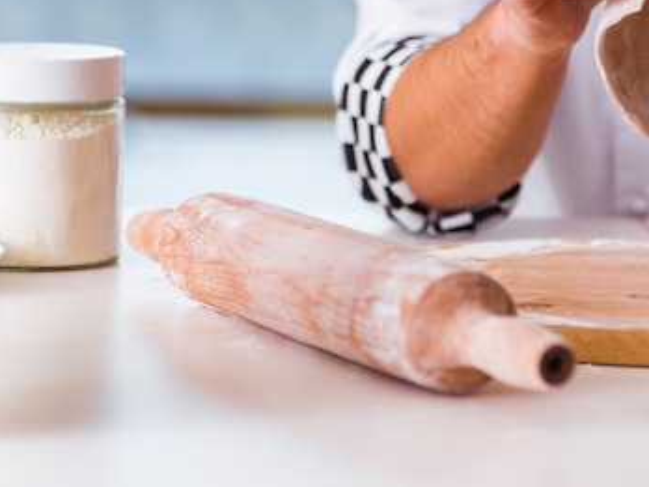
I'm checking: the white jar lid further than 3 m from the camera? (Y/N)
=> N
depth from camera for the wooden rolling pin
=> 1.66 m
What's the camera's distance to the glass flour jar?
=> 1.96 m
